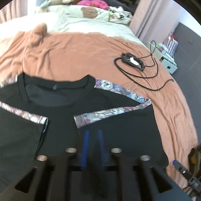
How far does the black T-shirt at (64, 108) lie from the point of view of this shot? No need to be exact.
Around 19 centimeters.

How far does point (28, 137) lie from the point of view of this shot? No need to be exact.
Around 13 centimeters.

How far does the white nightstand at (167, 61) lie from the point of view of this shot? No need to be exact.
Around 91 centimeters.

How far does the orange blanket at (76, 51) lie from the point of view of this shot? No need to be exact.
Around 29 centimeters.

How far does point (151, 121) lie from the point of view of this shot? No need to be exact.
Around 23 centimeters.

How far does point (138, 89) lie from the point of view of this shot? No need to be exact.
Around 28 centimeters.

